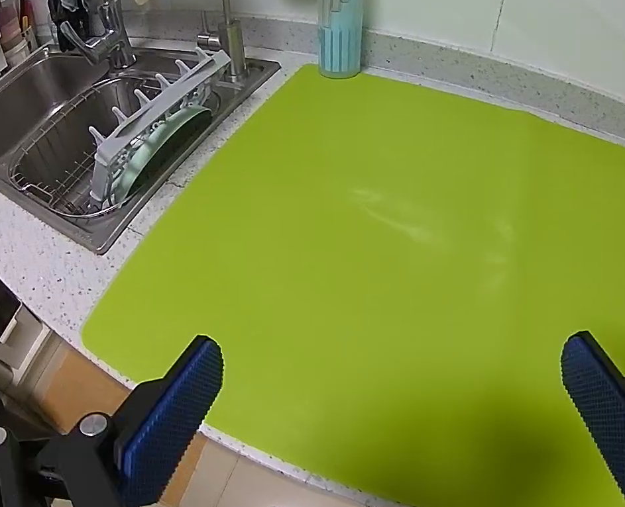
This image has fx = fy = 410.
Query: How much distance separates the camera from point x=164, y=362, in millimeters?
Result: ~318mm
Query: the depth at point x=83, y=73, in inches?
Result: ~30.5in
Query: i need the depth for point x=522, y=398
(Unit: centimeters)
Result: ~27.5cm
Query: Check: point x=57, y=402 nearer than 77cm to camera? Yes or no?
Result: no
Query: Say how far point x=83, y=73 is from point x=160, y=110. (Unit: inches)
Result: ~23.4in
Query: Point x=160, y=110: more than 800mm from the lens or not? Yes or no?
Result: no
